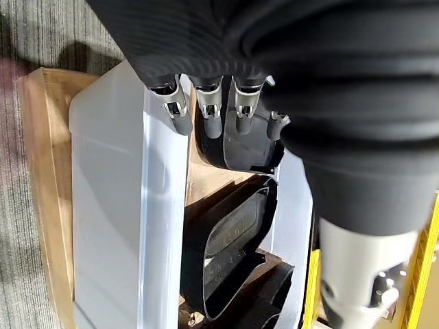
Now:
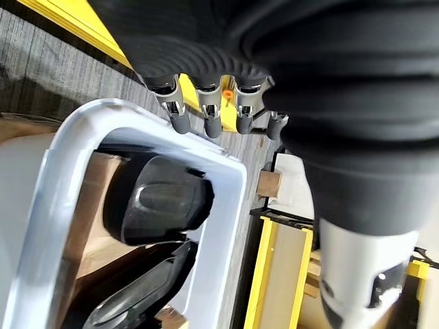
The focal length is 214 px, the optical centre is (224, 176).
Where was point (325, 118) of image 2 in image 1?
on the gripper
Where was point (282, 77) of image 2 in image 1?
on the gripper
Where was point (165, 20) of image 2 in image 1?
on the gripper
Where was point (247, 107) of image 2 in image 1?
on the gripper
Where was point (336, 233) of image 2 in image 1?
on the gripper
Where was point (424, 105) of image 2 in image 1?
on the gripper
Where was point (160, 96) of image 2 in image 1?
on the gripper
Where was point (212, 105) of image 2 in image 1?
on the gripper
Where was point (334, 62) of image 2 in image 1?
on the gripper
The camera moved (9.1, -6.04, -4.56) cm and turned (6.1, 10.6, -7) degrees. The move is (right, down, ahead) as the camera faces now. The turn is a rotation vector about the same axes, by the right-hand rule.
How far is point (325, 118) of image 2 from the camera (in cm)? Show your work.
Match in image 1: it moves with the camera, so can't triangulate
Depth ≈ 5.6 cm
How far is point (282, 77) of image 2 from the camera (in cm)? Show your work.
Match in image 1: it moves with the camera, so can't triangulate
Depth ≈ 6.2 cm
